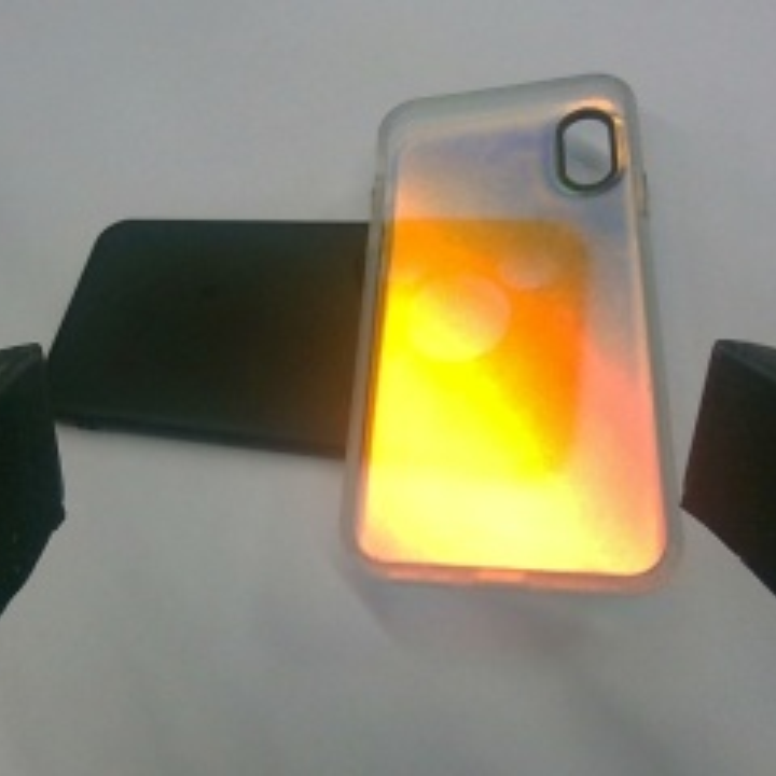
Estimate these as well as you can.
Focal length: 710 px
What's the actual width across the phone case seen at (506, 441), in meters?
It measures about 0.075 meters.
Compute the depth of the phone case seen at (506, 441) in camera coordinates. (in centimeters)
Its depth is about 17.7 centimeters.
